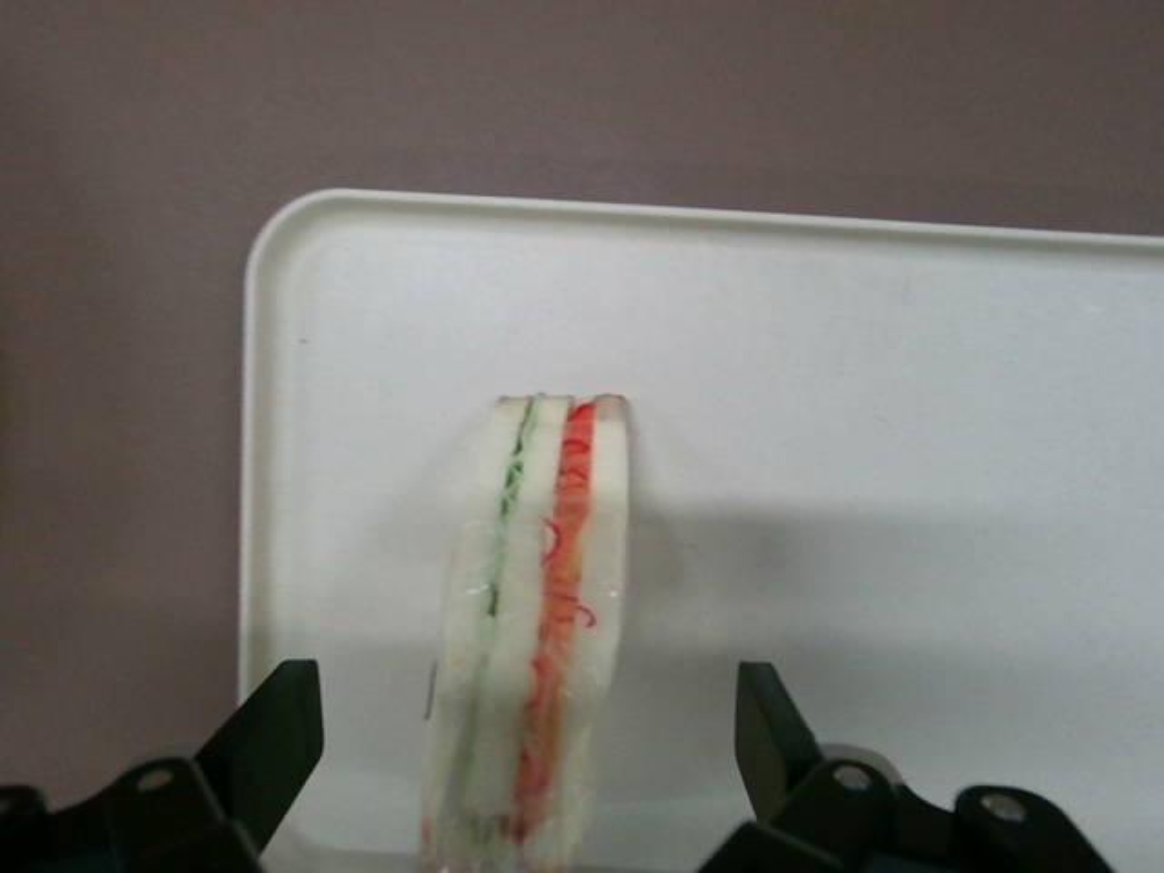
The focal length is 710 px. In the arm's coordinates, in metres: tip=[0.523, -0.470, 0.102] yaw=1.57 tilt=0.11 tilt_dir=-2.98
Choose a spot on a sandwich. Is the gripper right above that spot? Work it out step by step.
Sandwich: pixel (539, 621)
Going straight down, the gripper lands at: (539, 649)
Offset right in the picture ≈ 0.000 m
Offset up in the picture ≈ 0.005 m
Picture right, in the arm's axes = (cos(yaw), sin(yaw)) = (cos(1.57), sin(1.57)) = (0.001, 1.000)
Picture up, in the arm's axes = (-sin(yaw), cos(yaw)) = (-1.000, 0.001)
Move = offset right × picture right + offset up × picture up = 0.000 × (0.001, 1.000) + 0.005 × (-1.000, 0.001) = (-0.005, 0.000) m
New position = tip + move = (0.523, -0.470) + (-0.005, 0.000) = (0.518, -0.470) m
Distance to move = √((-0.005)² + 0.000²) = 0.005 m
Lined up (within 0.02 m)? 0.005 < 0.02, so yes
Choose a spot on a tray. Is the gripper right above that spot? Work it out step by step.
Tray: pixel (873, 402)
Going straight down, the gripper lands at: (539, 649)
Offset right in the picture ≈ 0.116 m
Offset up in the picture ≈ 0.061 m
Picture right, in the arm's axes = (cos(yaw), sin(yaw)) = (cos(1.57), sin(1.57)) = (0.001, 1.000)
Picture up, in the arm's axes = (-sin(yaw), cos(yaw)) = (-1.000, 0.001)
Move = offset right × picture right + offset up × picture up = 0.116 × (0.001, 1.000) + 0.061 × (-1.000, 0.001) = (-0.061, 0.116) m
New position = tip + move = (0.523, -0.470) + (-0.061, 0.116) = (0.462, -0.354) m
Distance to move = √((-0.061)² + 0.116²) = 0.131 m
Lined up (within 0.02 m)? 0.131 ≥ 0.02, so no
